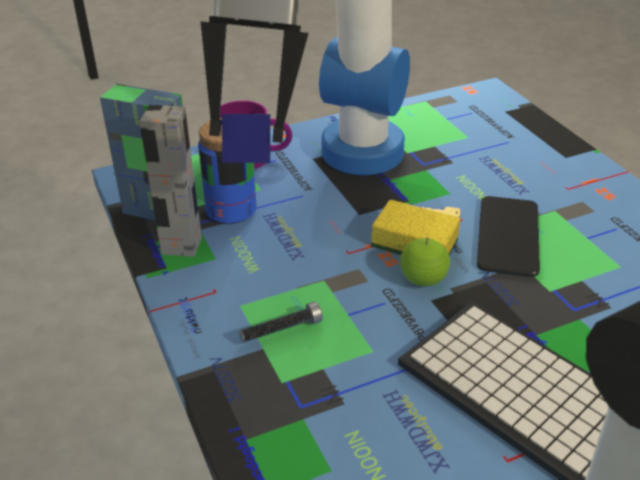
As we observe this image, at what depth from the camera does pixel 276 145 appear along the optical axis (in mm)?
1170

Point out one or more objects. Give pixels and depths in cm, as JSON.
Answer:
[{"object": "keyboard", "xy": [513, 389], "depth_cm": 80.0}, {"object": "box", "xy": [171, 179], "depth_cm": 92.8}]

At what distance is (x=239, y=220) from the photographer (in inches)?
41.26

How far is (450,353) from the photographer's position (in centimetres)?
84.0

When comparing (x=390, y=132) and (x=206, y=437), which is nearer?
(x=206, y=437)

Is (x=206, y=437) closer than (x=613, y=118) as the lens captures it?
Yes

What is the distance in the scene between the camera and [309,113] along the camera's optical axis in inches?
119.03

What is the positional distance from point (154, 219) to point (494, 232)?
0.457 metres

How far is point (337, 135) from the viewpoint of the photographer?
1170 millimetres

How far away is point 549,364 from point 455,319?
115 mm

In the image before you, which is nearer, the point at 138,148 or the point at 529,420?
the point at 529,420

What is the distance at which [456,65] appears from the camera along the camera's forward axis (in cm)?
335.1

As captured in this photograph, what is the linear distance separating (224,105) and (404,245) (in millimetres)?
370

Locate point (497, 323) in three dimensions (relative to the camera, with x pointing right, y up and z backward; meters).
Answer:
(0.201, -0.094, -0.878)

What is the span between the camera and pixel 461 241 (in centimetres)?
102.2

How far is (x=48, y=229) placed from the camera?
8.016ft

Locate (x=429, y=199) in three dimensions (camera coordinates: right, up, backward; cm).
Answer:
(15.5, 5.7, -109.8)

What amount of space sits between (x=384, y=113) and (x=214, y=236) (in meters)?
0.296
